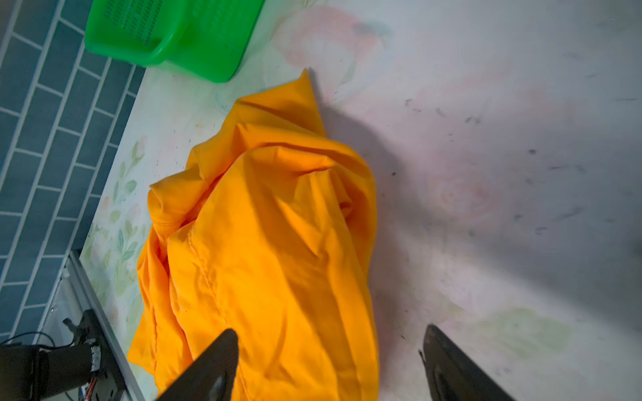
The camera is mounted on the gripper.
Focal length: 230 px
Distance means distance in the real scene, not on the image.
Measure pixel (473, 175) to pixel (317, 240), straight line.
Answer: Around 129 mm
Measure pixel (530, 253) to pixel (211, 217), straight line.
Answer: Around 212 mm
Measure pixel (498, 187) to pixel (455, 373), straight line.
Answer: Around 139 mm
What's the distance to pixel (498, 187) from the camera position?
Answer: Around 164 mm
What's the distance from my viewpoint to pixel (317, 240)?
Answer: Around 140 mm
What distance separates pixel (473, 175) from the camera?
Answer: Around 173 mm
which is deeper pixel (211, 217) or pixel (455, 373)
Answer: Pixel (211, 217)
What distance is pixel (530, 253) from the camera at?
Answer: Around 150 mm
